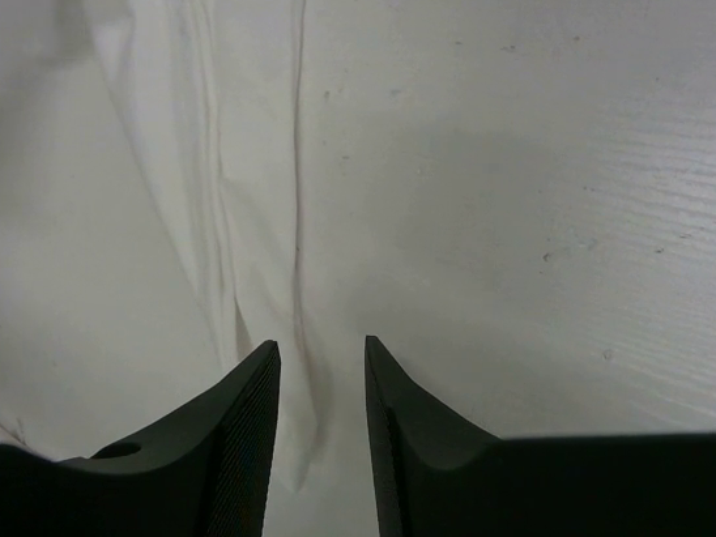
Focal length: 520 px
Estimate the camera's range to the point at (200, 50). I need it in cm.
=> 23.5 cm
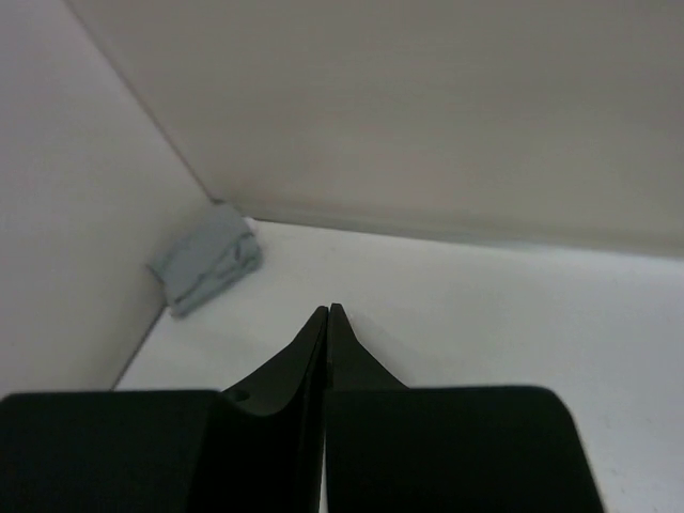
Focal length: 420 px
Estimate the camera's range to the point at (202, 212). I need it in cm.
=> 100.6 cm
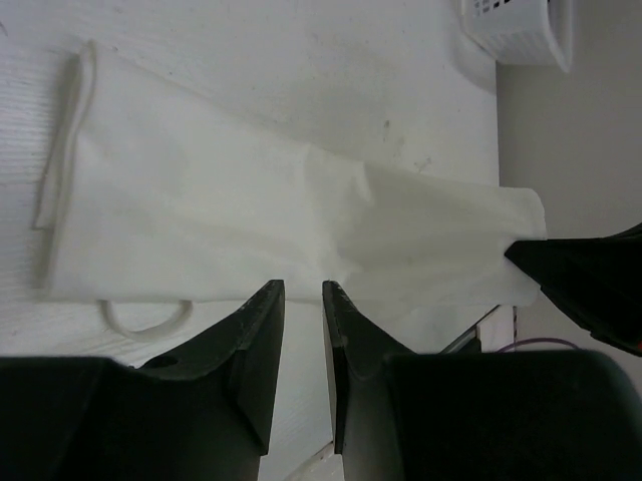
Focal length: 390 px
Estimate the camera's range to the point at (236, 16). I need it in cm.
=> 24.1 cm
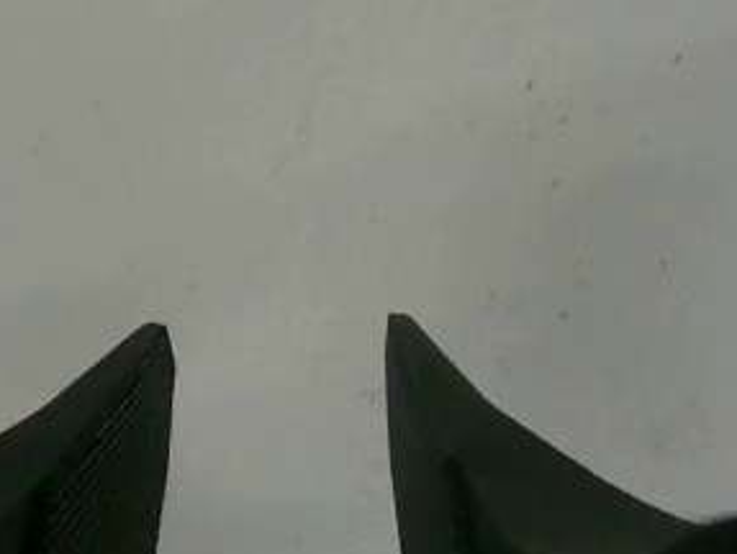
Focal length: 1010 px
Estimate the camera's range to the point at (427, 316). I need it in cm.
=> 35.9 cm
